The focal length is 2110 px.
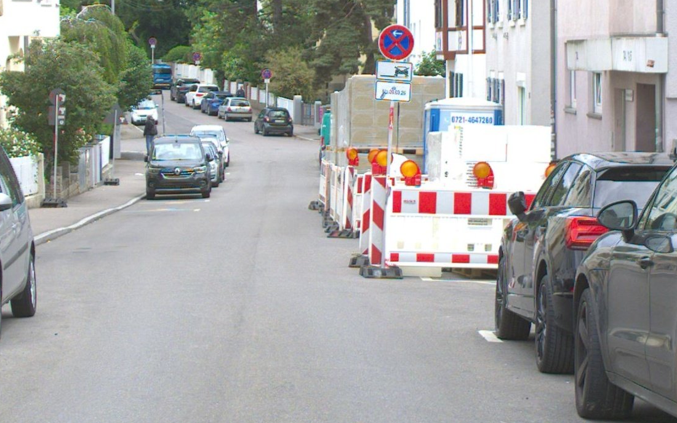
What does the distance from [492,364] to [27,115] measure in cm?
4605

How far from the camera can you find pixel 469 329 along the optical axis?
58.7 ft

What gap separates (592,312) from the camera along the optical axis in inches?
473

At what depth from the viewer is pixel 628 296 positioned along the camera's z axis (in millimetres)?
11067

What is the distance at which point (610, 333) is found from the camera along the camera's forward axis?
11532 mm

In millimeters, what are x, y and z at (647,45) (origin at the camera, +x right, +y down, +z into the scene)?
(4663, -2483, 31846)

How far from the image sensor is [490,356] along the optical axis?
15608mm

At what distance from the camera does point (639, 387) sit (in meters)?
10.6

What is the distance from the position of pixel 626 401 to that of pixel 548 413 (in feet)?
2.55

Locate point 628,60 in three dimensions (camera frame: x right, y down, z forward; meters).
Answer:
(4.59, -2.38, 33.50)

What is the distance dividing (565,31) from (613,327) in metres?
35.5

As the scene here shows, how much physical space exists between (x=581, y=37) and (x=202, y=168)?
19.8 metres

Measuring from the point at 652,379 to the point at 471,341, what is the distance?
251 inches

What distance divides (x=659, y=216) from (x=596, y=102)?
1128 inches

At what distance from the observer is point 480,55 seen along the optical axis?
65517 millimetres

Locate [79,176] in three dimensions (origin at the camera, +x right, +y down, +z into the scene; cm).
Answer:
(-681, -93, 5530)

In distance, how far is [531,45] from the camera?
50.1 meters

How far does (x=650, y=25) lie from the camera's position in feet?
110

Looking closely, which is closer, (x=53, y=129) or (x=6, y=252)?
(x=6, y=252)
